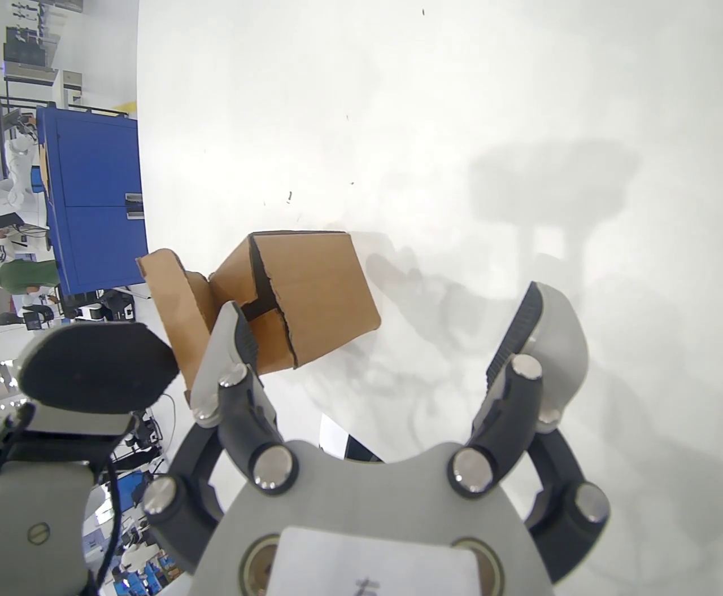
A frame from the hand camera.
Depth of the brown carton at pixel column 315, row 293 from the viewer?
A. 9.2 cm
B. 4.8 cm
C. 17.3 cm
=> C
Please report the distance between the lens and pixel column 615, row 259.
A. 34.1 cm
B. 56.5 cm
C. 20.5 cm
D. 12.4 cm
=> D
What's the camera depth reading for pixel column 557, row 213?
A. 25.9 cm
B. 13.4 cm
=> B
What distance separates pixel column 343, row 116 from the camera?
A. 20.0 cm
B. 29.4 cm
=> A
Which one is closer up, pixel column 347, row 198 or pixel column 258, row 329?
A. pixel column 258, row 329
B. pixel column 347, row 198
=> A
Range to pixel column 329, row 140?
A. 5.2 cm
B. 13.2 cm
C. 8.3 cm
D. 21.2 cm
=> D
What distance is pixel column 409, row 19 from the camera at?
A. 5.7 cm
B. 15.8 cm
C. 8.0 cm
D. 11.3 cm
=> B
